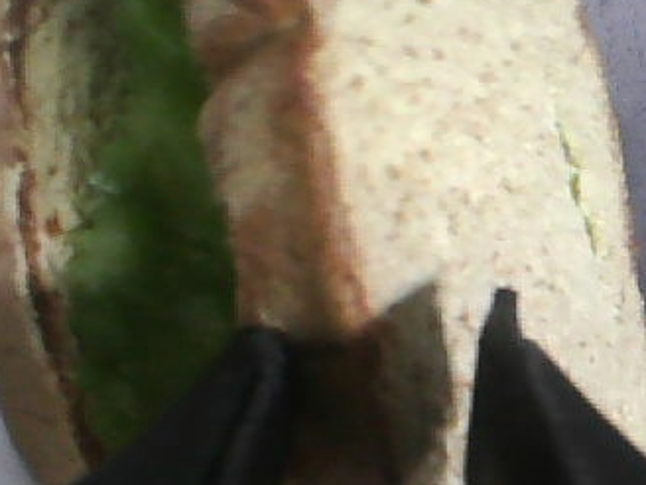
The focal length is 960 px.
Query: From the camera's point of view, is pixel (495, 389) or pixel (125, 117) farther away? Reply in plain English.
Result: I think pixel (125, 117).
Query: From this vantage point, how far off is pixel (83, 420)? Reply in plain English.
Result: Estimated at 16 centimeters.
Query: camera to pixel (351, 318) distance pls
Reply in plain English.
Result: Looks like 12 centimeters.
